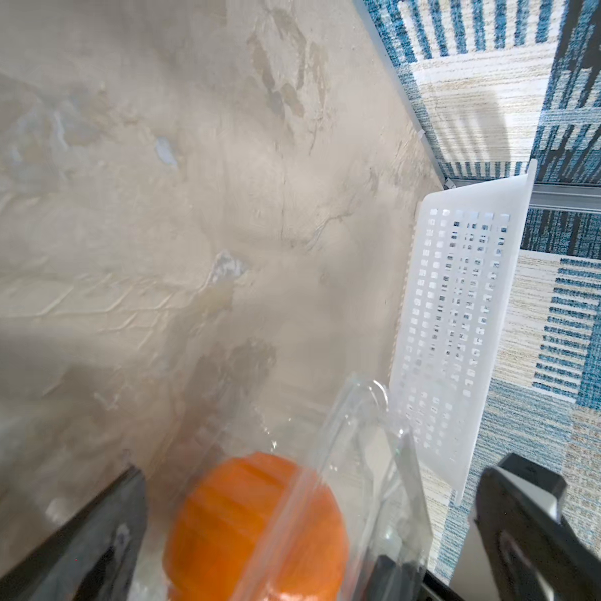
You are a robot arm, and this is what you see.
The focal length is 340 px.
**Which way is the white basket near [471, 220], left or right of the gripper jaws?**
Right!

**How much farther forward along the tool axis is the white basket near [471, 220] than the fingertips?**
Around 27 centimeters to go.

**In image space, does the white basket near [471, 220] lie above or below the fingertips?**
In the picture, the white basket near [471, 220] is above the fingertips.

